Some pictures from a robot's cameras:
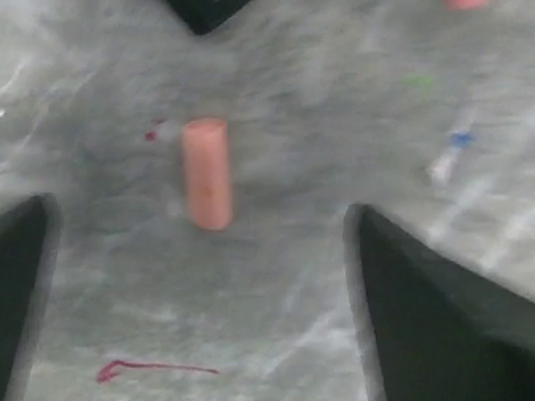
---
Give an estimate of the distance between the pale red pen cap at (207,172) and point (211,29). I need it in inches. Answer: 1.6 inches.
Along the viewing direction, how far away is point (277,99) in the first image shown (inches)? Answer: 7.1 inches.
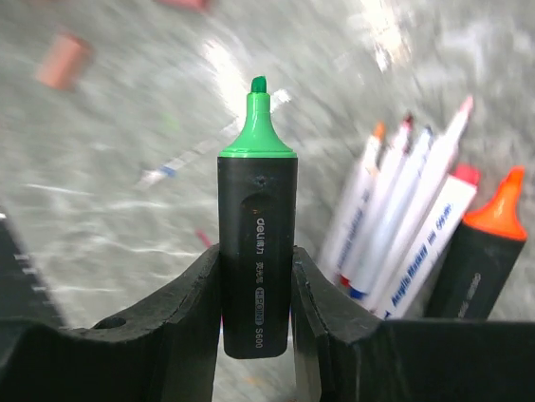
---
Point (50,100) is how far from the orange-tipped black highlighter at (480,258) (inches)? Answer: 9.7 inches.
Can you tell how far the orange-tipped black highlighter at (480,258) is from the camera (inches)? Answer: 6.3 inches.
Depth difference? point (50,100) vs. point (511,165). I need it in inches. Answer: 2.4 inches.
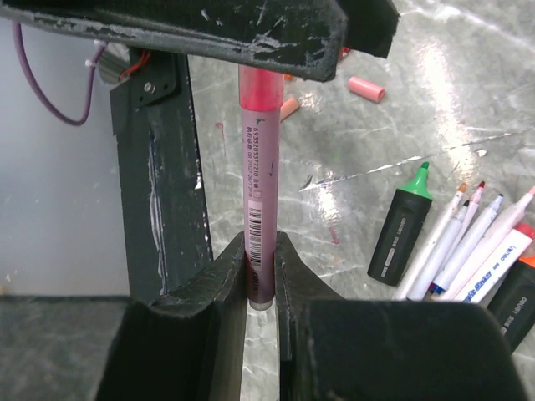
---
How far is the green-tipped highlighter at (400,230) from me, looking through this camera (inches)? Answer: 9.9 inches.
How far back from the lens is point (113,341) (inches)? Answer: 1.3 inches.
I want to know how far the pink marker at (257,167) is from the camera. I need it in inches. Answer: 3.8 inches.
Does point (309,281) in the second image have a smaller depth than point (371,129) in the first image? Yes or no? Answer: Yes.
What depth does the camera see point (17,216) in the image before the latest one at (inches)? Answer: 9.8 inches.
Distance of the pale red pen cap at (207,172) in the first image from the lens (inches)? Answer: 6.9 inches.
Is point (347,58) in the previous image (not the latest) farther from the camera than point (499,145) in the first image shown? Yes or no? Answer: No.
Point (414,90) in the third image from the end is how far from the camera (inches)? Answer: 7.6 inches.
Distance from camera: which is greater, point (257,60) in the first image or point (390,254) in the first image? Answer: Point (257,60) in the first image.
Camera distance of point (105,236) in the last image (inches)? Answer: 16.0 inches.
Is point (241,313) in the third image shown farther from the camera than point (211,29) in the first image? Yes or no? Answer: No.
